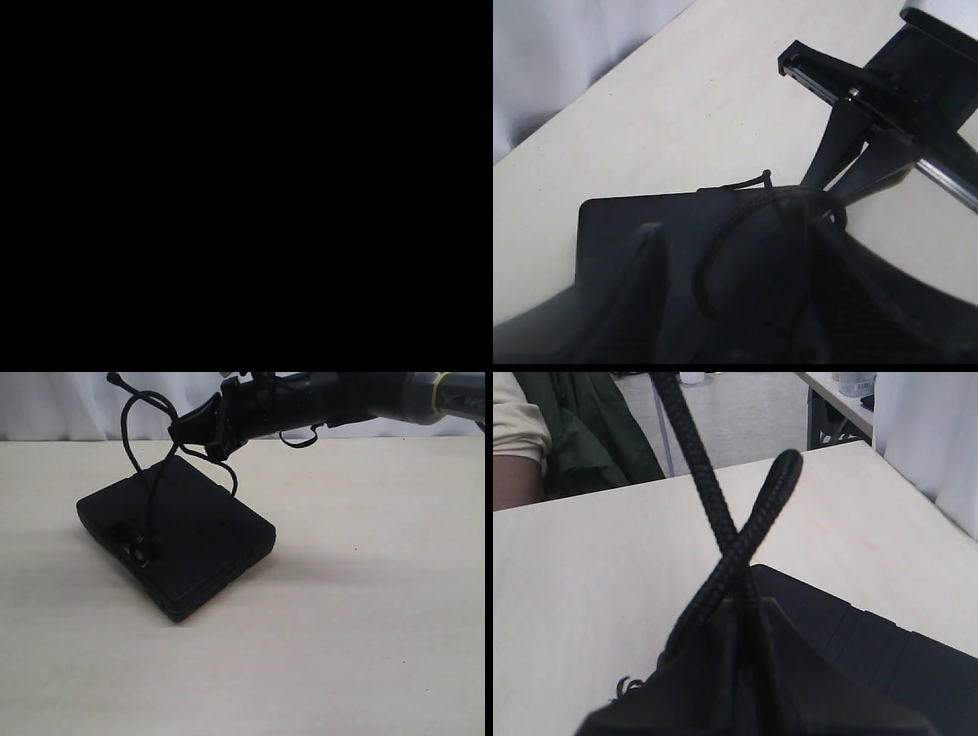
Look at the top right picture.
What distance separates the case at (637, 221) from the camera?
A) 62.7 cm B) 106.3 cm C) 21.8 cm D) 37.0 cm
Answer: D) 37.0 cm
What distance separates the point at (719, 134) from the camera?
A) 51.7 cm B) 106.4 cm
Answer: A) 51.7 cm
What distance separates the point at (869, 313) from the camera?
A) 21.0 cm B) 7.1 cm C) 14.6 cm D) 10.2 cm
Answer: B) 7.1 cm
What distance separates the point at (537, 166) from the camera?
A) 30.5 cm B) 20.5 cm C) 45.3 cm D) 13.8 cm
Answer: C) 45.3 cm
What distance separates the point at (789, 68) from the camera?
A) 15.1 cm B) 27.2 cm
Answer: B) 27.2 cm
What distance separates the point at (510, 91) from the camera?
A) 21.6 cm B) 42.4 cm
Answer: B) 42.4 cm
